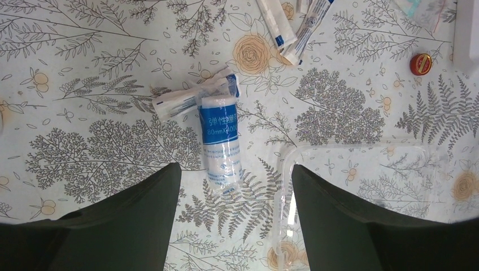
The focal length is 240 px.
Measured only along the gripper's pointing direction, how far away from the fingertips is the blue label at pixel <218, 118> (centimetres)? Answer: About 6.9 cm along the axis.
The blue label at pixel <218, 118> sits on which side of the fingers, left or right? Answer: Hmm, left.
